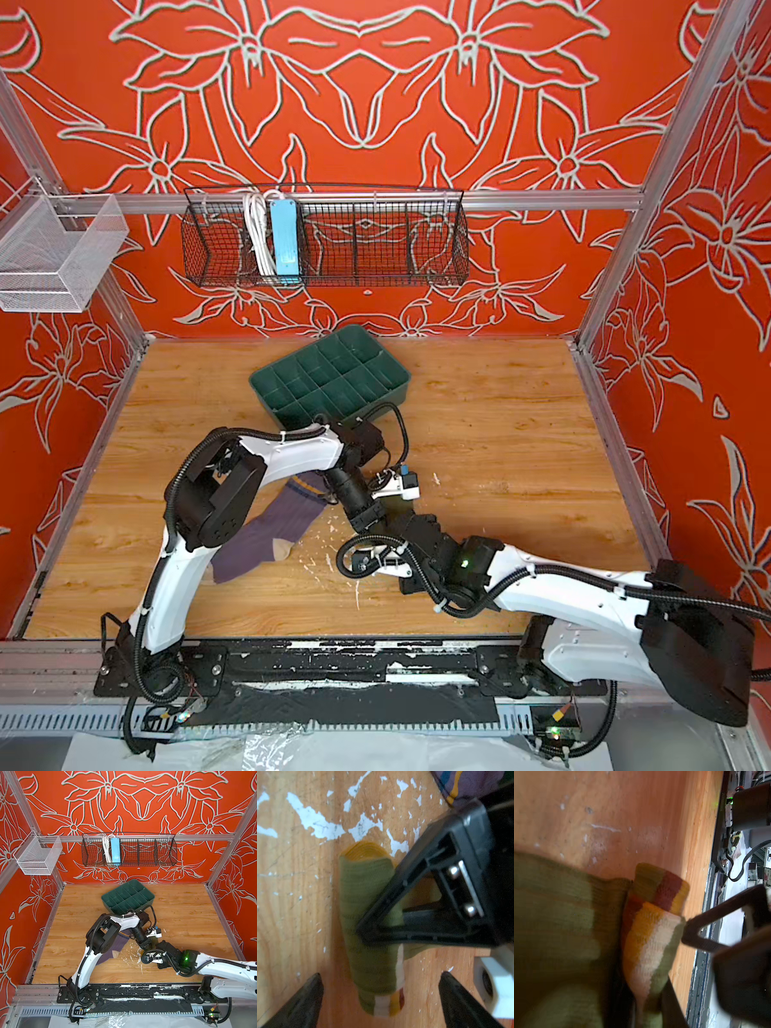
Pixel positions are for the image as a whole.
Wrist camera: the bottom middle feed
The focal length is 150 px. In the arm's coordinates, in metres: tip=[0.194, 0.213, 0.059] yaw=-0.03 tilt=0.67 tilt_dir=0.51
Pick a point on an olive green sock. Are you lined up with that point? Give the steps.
Olive green sock: at (367, 907)
Going straight down, the gripper lands at: (373, 972)
Gap right in the image ≈ -0.002 m
Gap up in the image ≈ 0.041 m
Image right, in the arm's axes = (cos(yaw), sin(yaw)) = (cos(-0.03), sin(-0.03)) = (1.000, -0.030)
Image up, in the arm's axes = (-sin(yaw), cos(yaw)) = (0.030, 1.000)
Move = gap right × image right + gap up × image up = -0.002 × (1.000, -0.030) + 0.041 × (0.030, 1.000) = (-0.001, 0.041) m
Target = tip + move = (0.194, 0.213) + (-0.001, 0.041) = (0.193, 0.254) m
Distance to move = √((-0.001)² + 0.041²) = 0.041 m
Lined up (within 0.02 m)? 0.041 ≥ 0.02, so no
